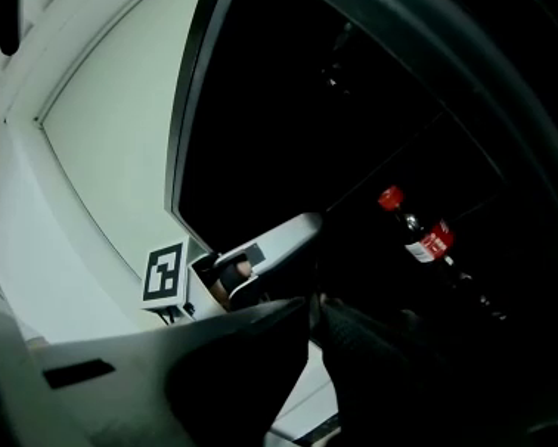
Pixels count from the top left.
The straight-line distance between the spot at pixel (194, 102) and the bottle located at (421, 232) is 26 cm.
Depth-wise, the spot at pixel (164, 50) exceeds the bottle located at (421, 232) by 70 cm.
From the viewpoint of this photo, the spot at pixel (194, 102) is 16 cm away.
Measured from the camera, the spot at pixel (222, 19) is 10 cm away.
